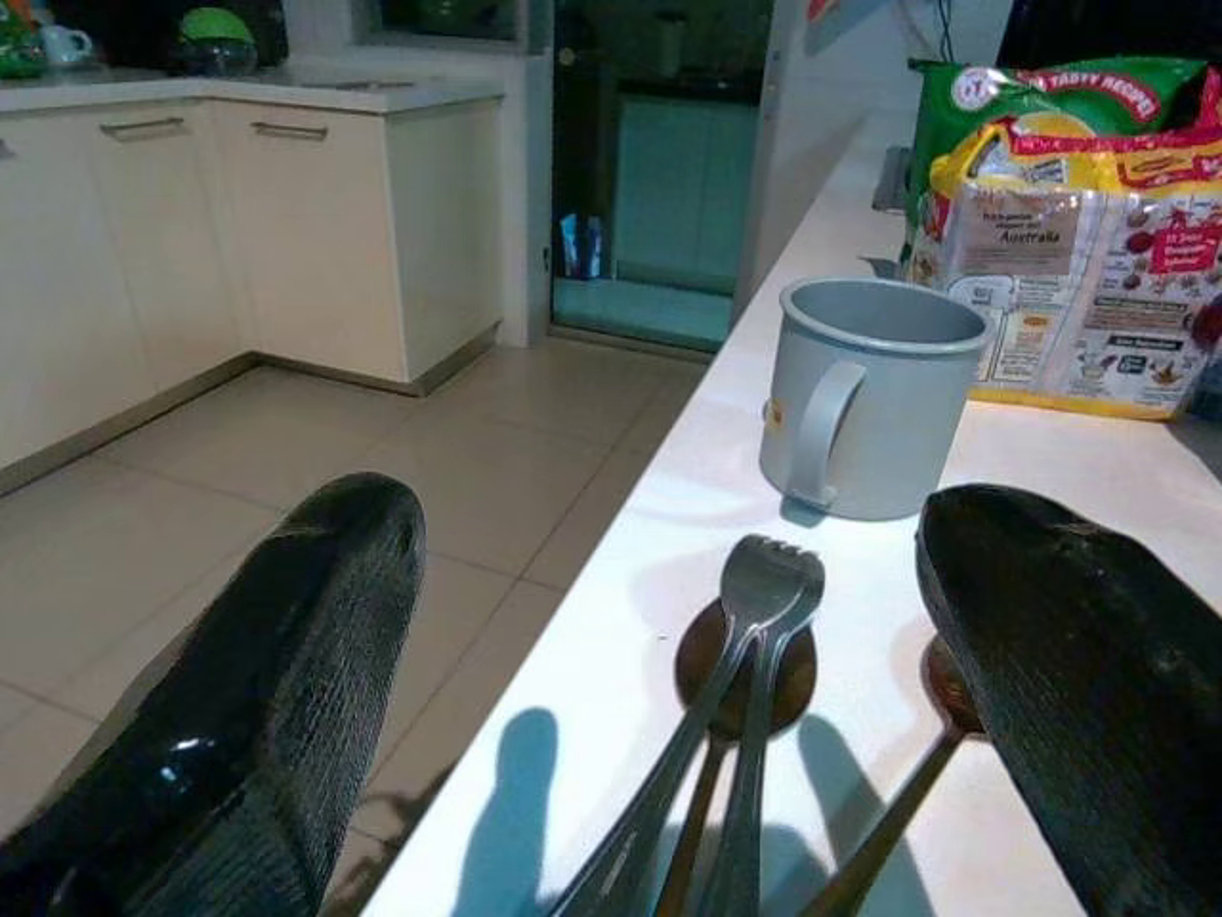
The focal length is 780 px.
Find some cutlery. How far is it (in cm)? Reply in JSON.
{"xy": [747, 768], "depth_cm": 20.6}
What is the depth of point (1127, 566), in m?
0.072
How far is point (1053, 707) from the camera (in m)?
0.075
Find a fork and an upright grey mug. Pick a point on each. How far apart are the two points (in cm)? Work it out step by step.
Fork: at (736, 660), depth ≈ 22.9 cm
Upright grey mug: at (863, 392), depth ≈ 28.1 cm
Gap across the image ≈ 9.9 cm
Depth gap = 28.1 - 22.9 = 5.2 cm
Total distance = √(gap across the image² + depth gap²) = √(9.9² + 5.2²) = 11.2 cm
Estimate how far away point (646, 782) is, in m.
0.202
